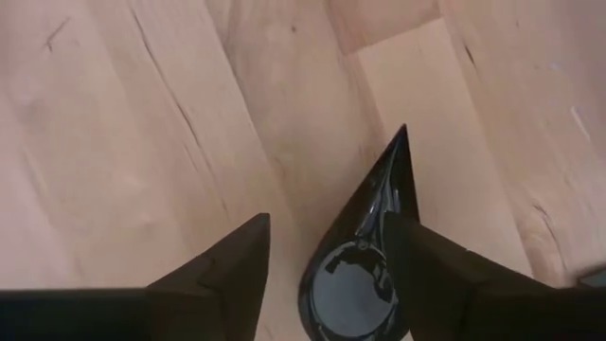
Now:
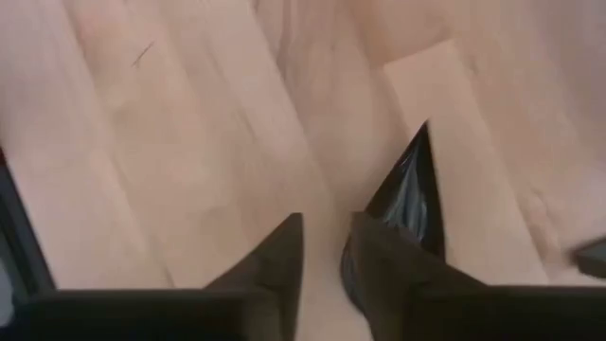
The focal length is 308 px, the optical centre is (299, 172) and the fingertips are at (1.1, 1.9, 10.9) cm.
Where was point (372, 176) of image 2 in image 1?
[341, 187]
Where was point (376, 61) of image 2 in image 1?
[347, 45]
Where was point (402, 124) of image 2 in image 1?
[378, 123]
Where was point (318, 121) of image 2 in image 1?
[276, 120]
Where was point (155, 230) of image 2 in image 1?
[80, 248]
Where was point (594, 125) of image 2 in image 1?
out of view
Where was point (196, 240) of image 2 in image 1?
[129, 260]
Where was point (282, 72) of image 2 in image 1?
[231, 59]
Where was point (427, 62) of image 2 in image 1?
[410, 46]
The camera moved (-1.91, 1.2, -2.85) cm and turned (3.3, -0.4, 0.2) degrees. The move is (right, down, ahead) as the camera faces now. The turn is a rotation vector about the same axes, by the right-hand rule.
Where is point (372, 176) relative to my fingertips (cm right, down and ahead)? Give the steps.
Match in image 1: (341, 187)
Lens distortion: small
Corrected for the turn = (341, 187) rotated by (-3.3, 0.4, -0.2) degrees = (343, 205)
Disparity in x = 343 - 372 = -29 px
Pixels from centre = 343 - 299 = 44 px
Depth = (focal length * move right - pixels from centre * move ahead) / disparity = (308 * (-1.91) - 44 * (-2.85)) / (-29) = (-588.28 - (-125.4)) / (-29) = -462.88 / (-29) = 16.0 cm
Right of the camera = (x - centre x) * depth / focal length = (372 - 299) * 16.0 / 308 = 3.8 cm
Down from the camera = (y - centre y) * depth / focal length = (176 - 172) * 16.0 / 308 = 0.2 cm
From the fingertips = (right, down, depth) - fingertips = (3.8, 0.2, 16.0) - (1.1, 1.9, 10.9) = (2.7, -1.7, 5.1) cm
Is that point where the fingertips would close? no
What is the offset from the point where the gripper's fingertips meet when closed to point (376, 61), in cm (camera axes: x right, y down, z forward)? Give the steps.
Match in image 1: (347, 45)
Lens distortion: small
Corrected for the turn = (347, 45) rotated by (-3.3, 0.4, -0.2) degrees = (348, 65)
Disparity in x = 348 - 376 = -28 px
Pixels from centre = 348 - 299 = 49 px
Depth = (focal length * move right - pixels from centre * move ahead) / disparity = (308 * (-1.91) - 49 * (-2.85)) / (-28) = (-588.28 - (-139.65)) / (-28) = -448.63 / (-28) = 16.0 cm
Right of the camera = (x - centre x) * depth / focal length = (376 - 299) * 16.0 / 308 = 4.0 cm
Down from the camera = (y - centre y) * depth / focal length = (61 - 172) * 16.0 / 308 = -5.8 cm
From the fingertips = (right, down, depth) - fingertips = (4.0, -5.8, 16.0) - (1.1, 1.9, 10.9) = (2.9, -7.7, 5.1) cm
Is that point where the fingertips would close? no
